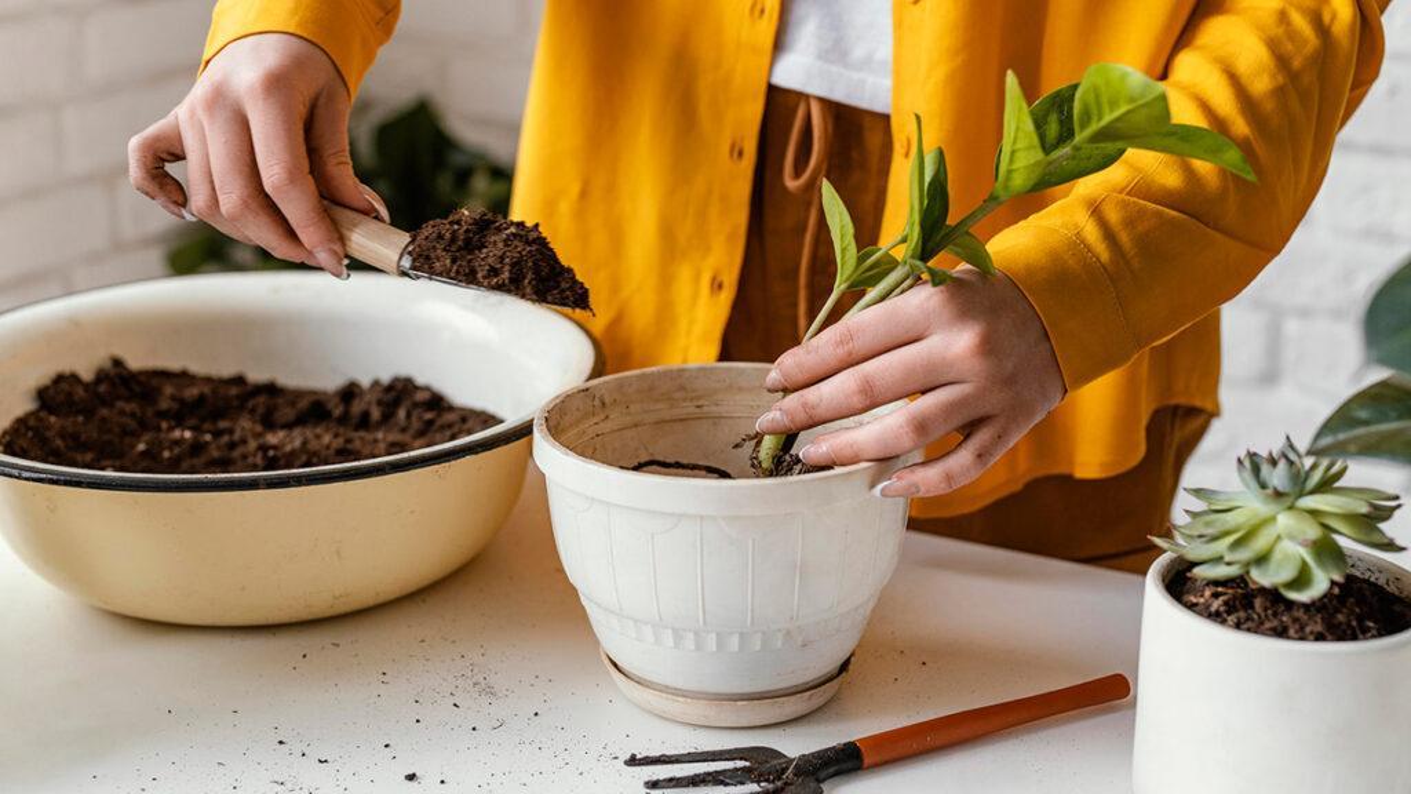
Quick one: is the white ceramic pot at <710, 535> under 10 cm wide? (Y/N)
N
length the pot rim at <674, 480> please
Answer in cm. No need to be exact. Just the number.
18
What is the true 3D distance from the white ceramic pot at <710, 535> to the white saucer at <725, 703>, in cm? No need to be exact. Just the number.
11
